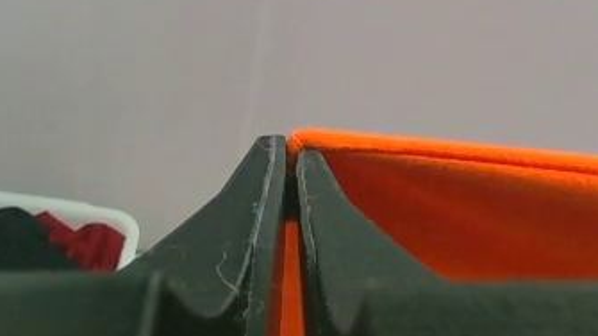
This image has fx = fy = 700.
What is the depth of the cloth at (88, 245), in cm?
76.6
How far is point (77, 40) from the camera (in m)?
0.753
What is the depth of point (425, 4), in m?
0.751
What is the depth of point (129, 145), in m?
0.822
